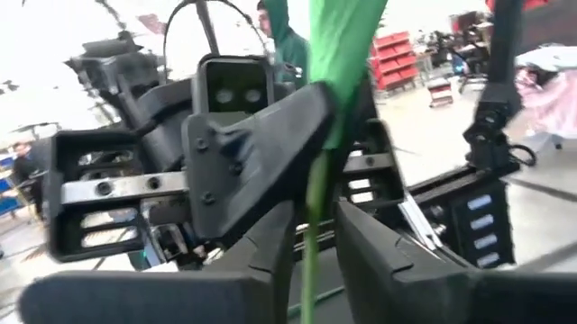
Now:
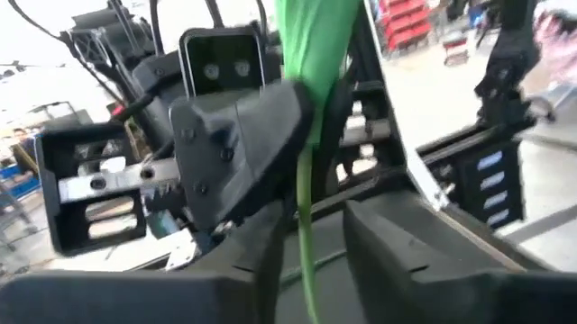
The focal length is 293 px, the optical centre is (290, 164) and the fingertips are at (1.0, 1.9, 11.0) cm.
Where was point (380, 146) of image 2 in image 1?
[379, 178]
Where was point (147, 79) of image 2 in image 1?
[153, 106]
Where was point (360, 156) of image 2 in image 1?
[358, 190]
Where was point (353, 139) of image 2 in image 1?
[355, 167]
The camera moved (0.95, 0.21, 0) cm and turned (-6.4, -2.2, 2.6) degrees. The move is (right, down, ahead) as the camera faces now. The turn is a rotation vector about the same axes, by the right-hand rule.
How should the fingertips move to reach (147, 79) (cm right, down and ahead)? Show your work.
Same point in image 1: (153, 106)
Lens distortion: small
Without the rotation = (153, 106) rotated by (6.4, 2.2, -2.6) degrees = (160, 79)
Parallax in x = 160 - 147 = 13 px
Pixels from centre = 160 - 290 = -130 px
Depth = (focal length * move right - pixels from centre * move ahead) / parallax = (293 * 0.95 - (-130) * 0) / 13 = (278.35 - 0) / 13 = 278.35 / 13 = 21.4 cm
Right of the camera = (x - centre x) * depth / focal length = (147 - 290) * 21.4 / 293 = -10.4 cm
Down from the camera = (y - centre y) * depth / focal length = (79 - 164) * 21.4 / 293 = -6.2 cm
Offset = (right, down, depth) - fingertips = (-10.4, -6.2, 21.4) - (1.0, 1.9, 11.0) = (-11.4, -8.1, 10.4) cm
Would the fingertips close on that exact spot? no
